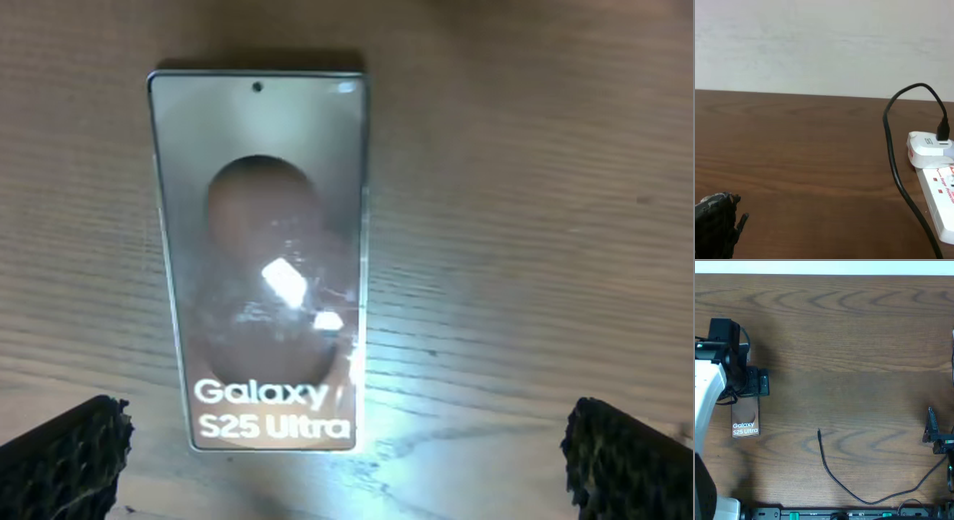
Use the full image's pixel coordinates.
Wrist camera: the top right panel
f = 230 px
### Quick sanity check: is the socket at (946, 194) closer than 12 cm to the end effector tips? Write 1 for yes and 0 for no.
0

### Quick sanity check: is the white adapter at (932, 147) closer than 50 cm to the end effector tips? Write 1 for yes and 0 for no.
1

